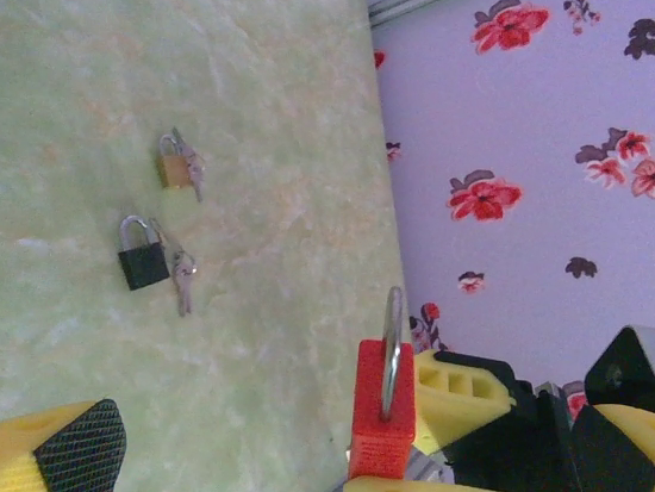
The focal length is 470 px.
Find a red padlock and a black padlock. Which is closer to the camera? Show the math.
Red padlock: at (384, 394), depth ~ 14.8 cm
Black padlock: at (143, 263), depth ~ 32.8 cm
Depths: 14.8 < 32.8
Closer to the camera: red padlock
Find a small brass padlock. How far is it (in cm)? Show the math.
Position in the image: (172, 162)
Edges: (166, 134), (178, 187)
Span in the image = sqrt((178 - 166)**2 + (187 - 134)**2) = 54 px
Actual span ~ 4.5 cm
Distance from the camera = focal length * actual span / span in the image = 470 * 4.5 / 54 = 39.2 cm
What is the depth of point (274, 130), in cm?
51.2
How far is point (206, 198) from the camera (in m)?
0.407
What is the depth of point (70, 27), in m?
0.318
